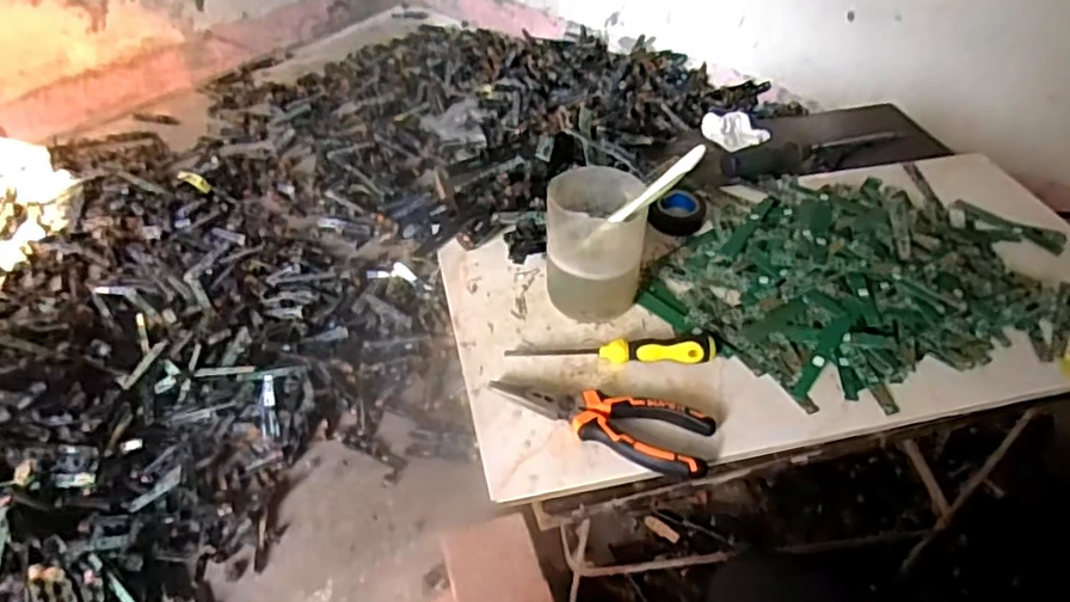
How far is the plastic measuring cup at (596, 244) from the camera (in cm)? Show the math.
Opposite edges: (596, 165), (596, 322)
True span across the line of sight ≈ 12.6 cm
Span in pixels = 322 - 165 = 157 px
Focal length ≈ 720 px
Depth = focal length * true span / span in pixels = 720 * 12.6 / 157 = 57.8 cm
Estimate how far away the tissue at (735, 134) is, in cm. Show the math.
Opposite edges: (702, 134), (768, 131)
True span across the line of sight ≈ 7.4 cm
Span in pixels = sqrt((768 - 702)^2 + (134 - 131)^2) = 66 px
Depth = focal length * true span / span in pixels = 720 * 7.4 / 66 = 80.7 cm
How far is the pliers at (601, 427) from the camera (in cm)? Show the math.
Opposite edges: (502, 382), (705, 436)
True span across the line of sight ≈ 14.8 cm
Span in pixels = sqrt((705 - 502)^2 + (436 - 382)^2) = 210 px
Depth = focal length * true span / span in pixels = 720 * 14.8 / 210 = 50.7 cm
